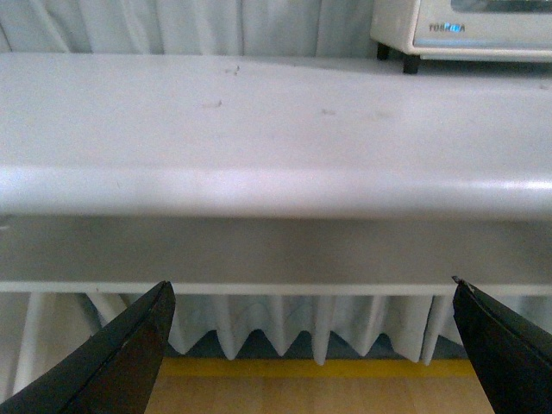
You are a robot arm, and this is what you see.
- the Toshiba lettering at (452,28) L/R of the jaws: right
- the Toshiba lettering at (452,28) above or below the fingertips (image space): above
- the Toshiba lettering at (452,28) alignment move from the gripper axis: 195 millimetres right / 57 millimetres up
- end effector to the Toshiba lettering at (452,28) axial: 369 millimetres
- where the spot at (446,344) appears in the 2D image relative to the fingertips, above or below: below
